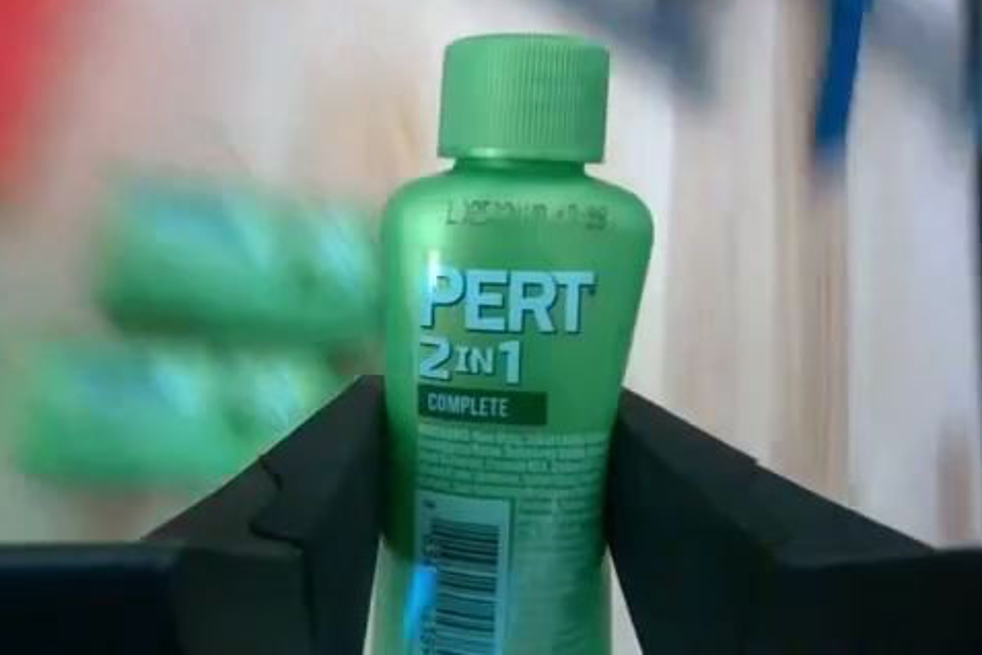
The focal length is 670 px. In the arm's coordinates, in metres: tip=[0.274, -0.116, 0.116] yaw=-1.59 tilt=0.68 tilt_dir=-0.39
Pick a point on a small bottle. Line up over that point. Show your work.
Small bottle: pixel (513, 345)
Where the gripper would land: (487, 407)
Gap right in the picture ≈ -0.008 m, after correcting for the viewing angle (in raw pixels, the point is right of the landing spot)
Gap up in the picture ≈ 0.004 m
Picture right, in the arm's axes = (cos(yaw), sin(yaw)) = (cos(-1.59), sin(-1.59)) = (-0.019, -1.000)
Picture up, in the arm's axes = (-sin(yaw), cos(yaw)) = (1.000, -0.019)
Move = gap right × picture right + gap up × picture up = -0.008 × (-0.019, -1.000) + 0.004 × (1.000, -0.019) = (0.004, 0.008) m
New position = tip + move = (0.274, -0.116) + (0.004, 0.008) = (0.278, -0.108) m
Distance to move = √(0.004² + 0.008²) = 0.009 m
Lined up before moving (within 0.02 m)? 0.009 < 0.02, so yes
